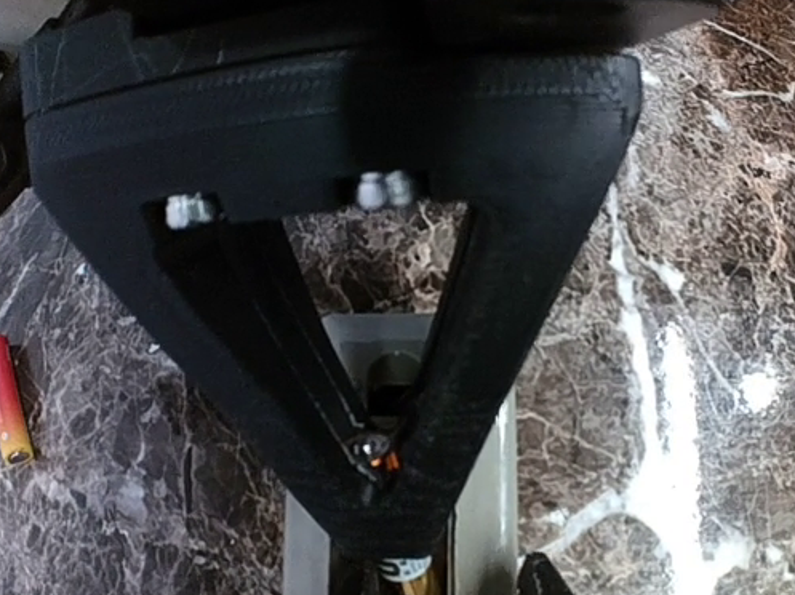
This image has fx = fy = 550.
gripper tip distance to the small red cylindrical battery located at (2, 389) (cm):
14.2
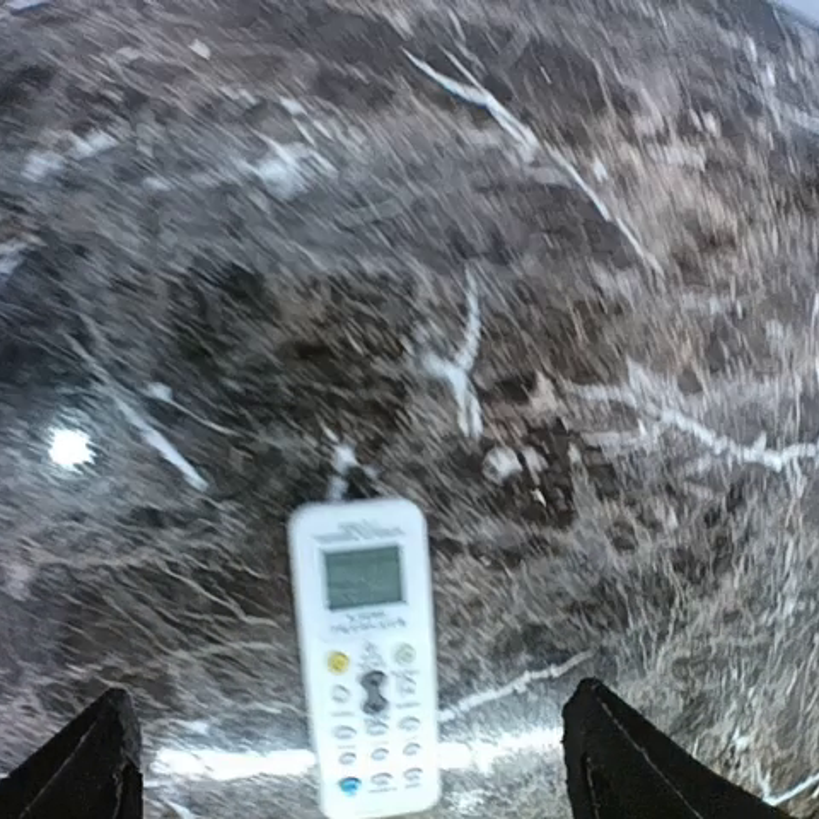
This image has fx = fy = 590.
gripper tip distance to the remote control located at (360, 558) (cm):
11.4
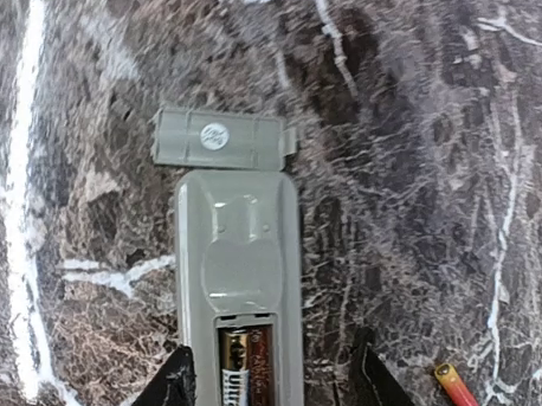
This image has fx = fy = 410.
gripper tip distance to the small red cylindrical battery located at (445, 373) (cm):
13.3
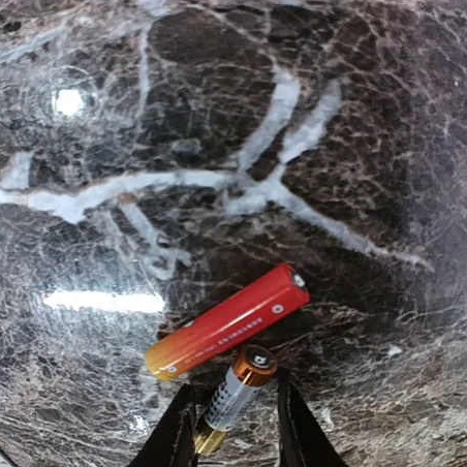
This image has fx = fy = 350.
gripper tip distance to the copper-and-black battery located at (252, 369) (cm):
2.0
